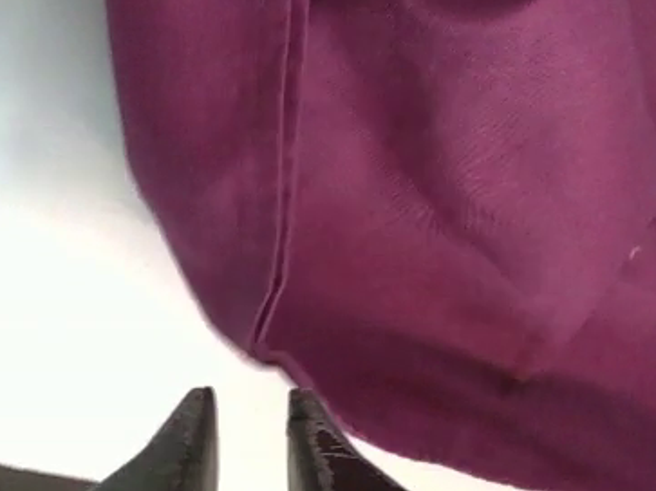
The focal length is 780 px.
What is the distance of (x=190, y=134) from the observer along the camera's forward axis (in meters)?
0.160

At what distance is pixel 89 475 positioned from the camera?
0.217m

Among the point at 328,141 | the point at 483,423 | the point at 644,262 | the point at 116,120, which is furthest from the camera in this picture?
the point at 644,262

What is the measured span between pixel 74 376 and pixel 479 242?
5.04 inches

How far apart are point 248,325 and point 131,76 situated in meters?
0.060

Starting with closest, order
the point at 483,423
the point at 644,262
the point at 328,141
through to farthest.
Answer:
the point at 328,141 → the point at 483,423 → the point at 644,262

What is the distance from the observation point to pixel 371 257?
24.6 centimetres

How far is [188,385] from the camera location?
0.228 metres

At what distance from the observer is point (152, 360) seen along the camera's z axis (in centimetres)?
21.8

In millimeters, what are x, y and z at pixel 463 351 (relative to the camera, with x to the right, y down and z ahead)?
(50, 40, 292)

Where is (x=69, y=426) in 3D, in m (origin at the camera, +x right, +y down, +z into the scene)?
(-0.073, 0.051, 0.209)

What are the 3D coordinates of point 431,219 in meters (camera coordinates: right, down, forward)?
(0.030, -0.007, 0.240)

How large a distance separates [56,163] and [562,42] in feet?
0.395

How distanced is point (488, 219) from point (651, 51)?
0.118 m

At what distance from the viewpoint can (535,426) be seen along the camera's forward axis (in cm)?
33.3

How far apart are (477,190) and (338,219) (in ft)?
0.133

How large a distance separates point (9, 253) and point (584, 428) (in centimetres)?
26.9

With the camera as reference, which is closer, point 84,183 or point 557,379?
point 84,183

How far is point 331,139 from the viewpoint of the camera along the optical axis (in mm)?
216

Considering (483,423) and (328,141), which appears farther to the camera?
(483,423)

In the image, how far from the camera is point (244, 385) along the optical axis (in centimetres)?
24.2

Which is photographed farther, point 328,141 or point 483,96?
point 328,141

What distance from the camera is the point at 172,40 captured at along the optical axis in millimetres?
152
